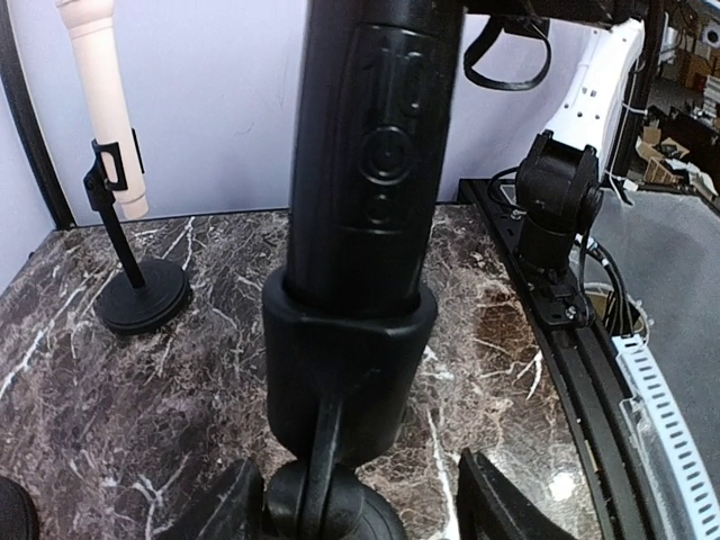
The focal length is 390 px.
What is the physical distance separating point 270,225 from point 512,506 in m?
0.476

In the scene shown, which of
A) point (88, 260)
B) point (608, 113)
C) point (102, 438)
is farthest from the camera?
point (88, 260)

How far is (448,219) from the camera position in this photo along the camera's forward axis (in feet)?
1.642

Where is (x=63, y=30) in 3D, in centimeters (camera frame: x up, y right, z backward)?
(36.7, -43.8, -39.4)

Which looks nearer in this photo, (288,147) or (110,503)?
(110,503)

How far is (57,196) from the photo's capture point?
22.14 inches

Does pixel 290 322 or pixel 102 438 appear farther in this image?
pixel 102 438

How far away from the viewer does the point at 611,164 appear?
55.1 cm

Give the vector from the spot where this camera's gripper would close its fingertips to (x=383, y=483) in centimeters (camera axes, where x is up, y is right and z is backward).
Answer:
(-9.7, 2.1, -15.6)

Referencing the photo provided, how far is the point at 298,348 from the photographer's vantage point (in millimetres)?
80

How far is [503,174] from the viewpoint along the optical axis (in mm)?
569

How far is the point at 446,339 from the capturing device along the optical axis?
34.8cm

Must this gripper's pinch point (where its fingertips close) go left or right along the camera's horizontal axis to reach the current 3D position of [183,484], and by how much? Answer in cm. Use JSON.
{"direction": "left", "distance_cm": 12.9}

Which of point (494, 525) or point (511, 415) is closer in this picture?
point (494, 525)

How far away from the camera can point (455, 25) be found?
0.205 ft

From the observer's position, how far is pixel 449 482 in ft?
0.267

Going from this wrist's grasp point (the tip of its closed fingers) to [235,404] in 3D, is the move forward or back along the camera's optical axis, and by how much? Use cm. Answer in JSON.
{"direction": "forward", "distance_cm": 21.0}

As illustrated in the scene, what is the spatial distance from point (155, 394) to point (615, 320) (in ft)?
1.544

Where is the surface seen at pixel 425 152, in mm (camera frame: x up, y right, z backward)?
(23, 14, -70)

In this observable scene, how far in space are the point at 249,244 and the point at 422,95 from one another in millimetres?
432

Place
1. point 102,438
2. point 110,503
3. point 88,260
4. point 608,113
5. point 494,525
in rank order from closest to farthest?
point 494,525
point 110,503
point 102,438
point 608,113
point 88,260

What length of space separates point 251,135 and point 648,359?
58.3 centimetres

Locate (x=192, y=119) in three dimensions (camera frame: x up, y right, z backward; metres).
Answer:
(0.227, -0.235, -0.514)

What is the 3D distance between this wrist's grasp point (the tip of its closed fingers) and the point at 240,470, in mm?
32

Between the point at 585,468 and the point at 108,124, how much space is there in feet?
1.534

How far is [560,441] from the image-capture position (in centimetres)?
25.8

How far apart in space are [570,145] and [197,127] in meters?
0.496
